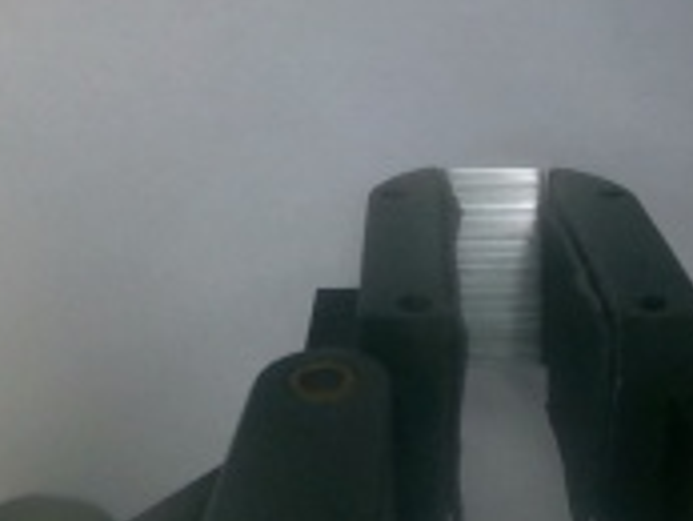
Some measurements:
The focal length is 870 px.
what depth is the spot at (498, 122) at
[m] 0.128 m.
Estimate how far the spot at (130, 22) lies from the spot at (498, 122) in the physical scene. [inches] 2.4 in.
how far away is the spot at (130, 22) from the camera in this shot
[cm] 14.0 cm.
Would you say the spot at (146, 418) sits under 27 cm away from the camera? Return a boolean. True
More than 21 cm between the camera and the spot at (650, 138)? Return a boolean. False
